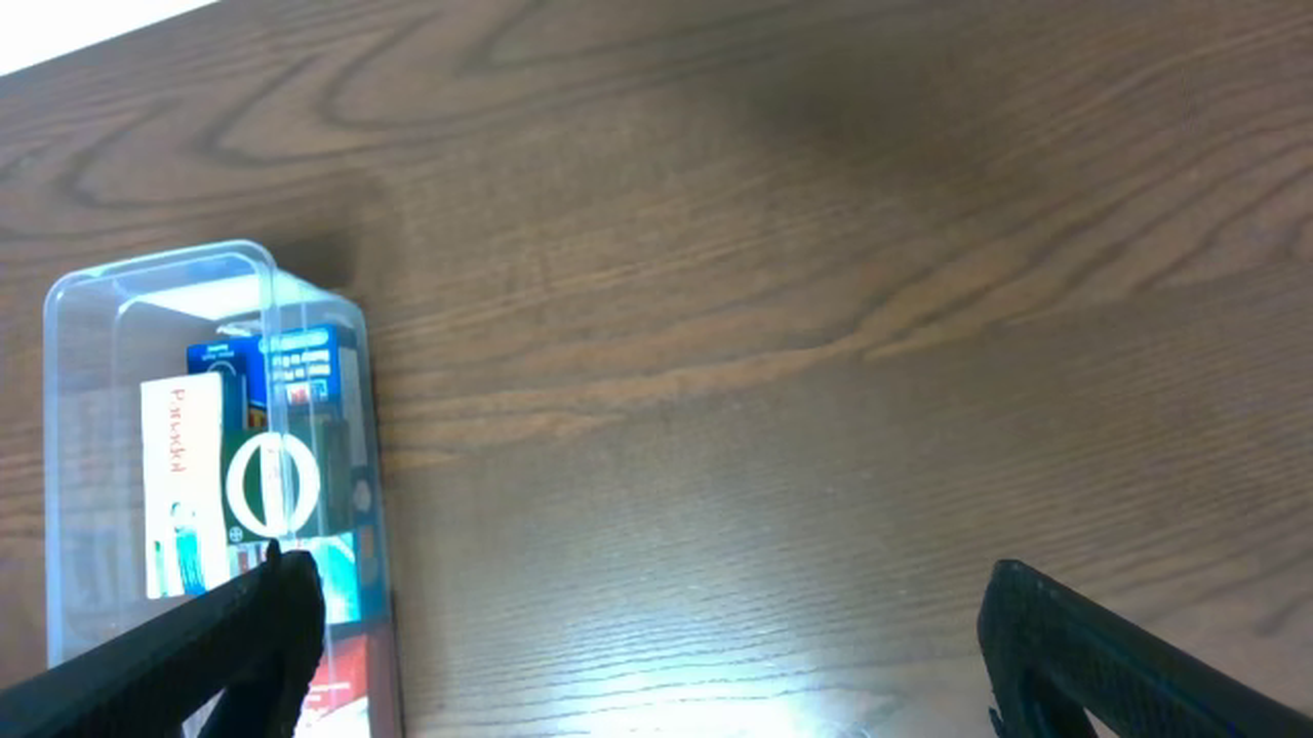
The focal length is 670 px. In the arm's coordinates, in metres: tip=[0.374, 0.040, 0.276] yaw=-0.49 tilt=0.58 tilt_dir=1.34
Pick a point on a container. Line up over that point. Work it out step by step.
Container: at (156, 318)
Going straight down, the gripper lands at: (736, 492)
Gap right in the picture ≈ -0.332 m
Gap up in the picture ≈ 0.097 m
Picture right, in the arm's axes = (cos(yaw), sin(yaw)) = (cos(-0.49), sin(-0.49)) = (0.882, -0.471)
Picture up, in the arm's axes = (-sin(yaw), cos(yaw)) = (0.471, 0.882)
Move = gap right × picture right + gap up × picture up = -0.332 × (0.882, -0.471) + 0.097 × (0.471, 0.882) = (-0.247, 0.242) m
Target = tip + move = (0.374, 0.040) + (-0.247, 0.242) = (0.127, 0.282) m
Distance to move = √((-0.247)² + 0.242²) = 0.346 m
Already lined up (within 0.02 m)? 0.346 ≥ 0.02, so no
